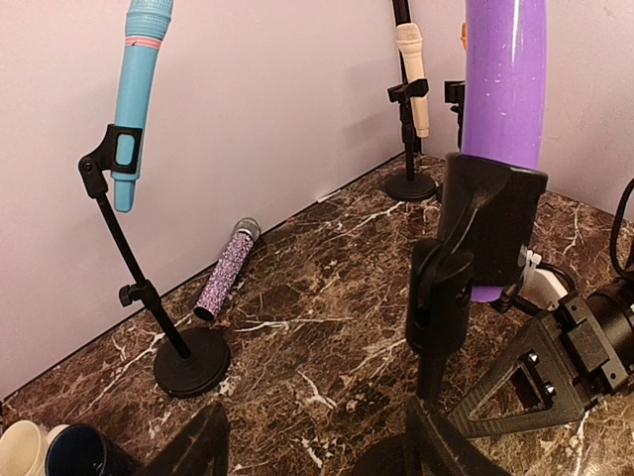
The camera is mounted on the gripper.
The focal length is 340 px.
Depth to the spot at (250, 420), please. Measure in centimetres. 35.2 cm
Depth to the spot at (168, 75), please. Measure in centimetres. 46.8 cm
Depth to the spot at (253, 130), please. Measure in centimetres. 60.0 cm
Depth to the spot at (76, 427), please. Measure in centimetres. 27.1 cm
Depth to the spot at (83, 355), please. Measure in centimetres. 47.0 cm
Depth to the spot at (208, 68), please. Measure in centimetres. 50.4 cm
